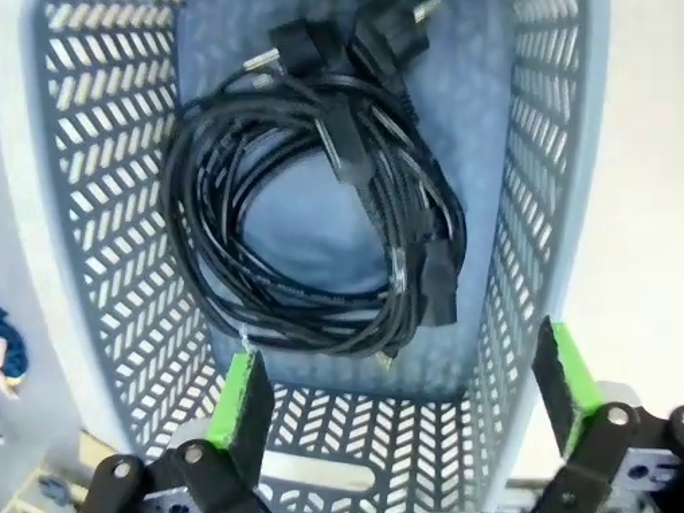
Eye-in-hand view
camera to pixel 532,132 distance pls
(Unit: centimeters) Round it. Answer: 20cm
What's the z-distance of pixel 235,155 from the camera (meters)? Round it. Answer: 0.28m
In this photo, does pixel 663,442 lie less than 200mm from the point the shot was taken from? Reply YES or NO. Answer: YES
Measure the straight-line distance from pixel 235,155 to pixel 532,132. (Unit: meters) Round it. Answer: 0.17m
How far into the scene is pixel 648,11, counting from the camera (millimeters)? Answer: 214mm
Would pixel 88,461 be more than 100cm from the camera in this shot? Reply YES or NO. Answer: YES
